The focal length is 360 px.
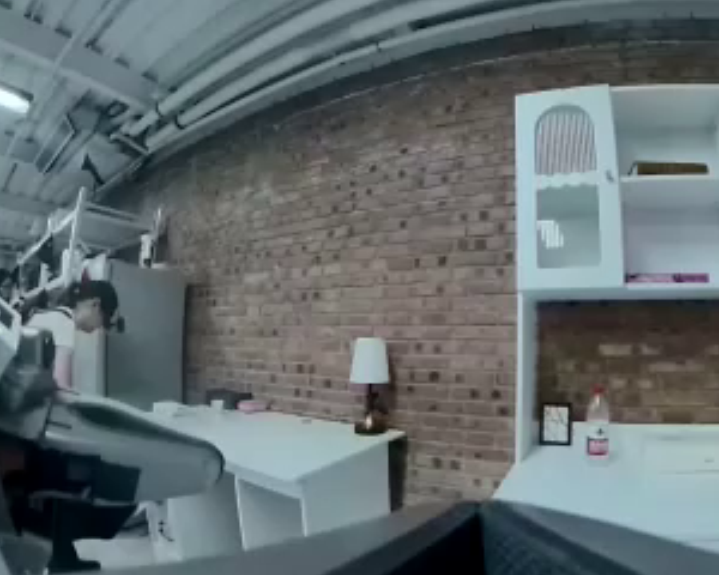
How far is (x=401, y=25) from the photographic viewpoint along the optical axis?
1551 mm

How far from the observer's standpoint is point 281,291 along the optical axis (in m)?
1.96

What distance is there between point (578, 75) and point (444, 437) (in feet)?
5.38

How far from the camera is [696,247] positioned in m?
0.85

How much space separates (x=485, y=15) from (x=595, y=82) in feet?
1.93

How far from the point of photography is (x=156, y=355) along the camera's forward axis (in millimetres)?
2199

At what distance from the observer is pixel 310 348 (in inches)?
70.55

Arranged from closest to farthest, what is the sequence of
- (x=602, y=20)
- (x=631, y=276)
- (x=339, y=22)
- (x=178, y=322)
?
1. (x=631, y=276)
2. (x=602, y=20)
3. (x=339, y=22)
4. (x=178, y=322)

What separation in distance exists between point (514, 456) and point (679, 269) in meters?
0.91

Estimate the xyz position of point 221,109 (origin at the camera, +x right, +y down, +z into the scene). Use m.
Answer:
(-0.916, -1.122, 2.281)

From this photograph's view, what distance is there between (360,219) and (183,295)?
1385 mm

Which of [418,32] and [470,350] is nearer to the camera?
[470,350]

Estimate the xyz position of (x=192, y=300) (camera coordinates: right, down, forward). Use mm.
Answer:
(-1106, 74, 2446)

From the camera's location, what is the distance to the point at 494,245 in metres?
1.33

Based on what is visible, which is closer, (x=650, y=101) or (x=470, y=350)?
(x=650, y=101)

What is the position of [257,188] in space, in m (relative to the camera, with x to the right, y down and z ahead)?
(-0.616, -0.587, 2.213)

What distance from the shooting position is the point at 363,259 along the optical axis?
5.516 ft

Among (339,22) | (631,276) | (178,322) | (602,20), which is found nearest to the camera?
(631,276)

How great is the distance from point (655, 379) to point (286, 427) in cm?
147.4

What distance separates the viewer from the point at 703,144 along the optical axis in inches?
33.47

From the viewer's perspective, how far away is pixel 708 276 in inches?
26.23

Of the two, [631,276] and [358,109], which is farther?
[358,109]

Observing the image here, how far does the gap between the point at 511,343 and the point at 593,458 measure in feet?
1.77
